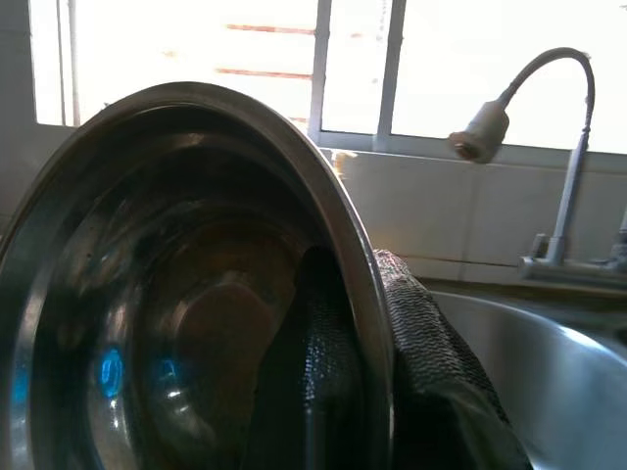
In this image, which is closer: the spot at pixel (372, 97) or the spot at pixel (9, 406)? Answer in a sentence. That would be the spot at pixel (9, 406).
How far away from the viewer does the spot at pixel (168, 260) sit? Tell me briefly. 5.8 inches from the camera.
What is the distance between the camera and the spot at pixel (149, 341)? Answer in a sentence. It's 5.7 inches away.
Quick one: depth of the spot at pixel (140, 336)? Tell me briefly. Depth: 5.7 inches.
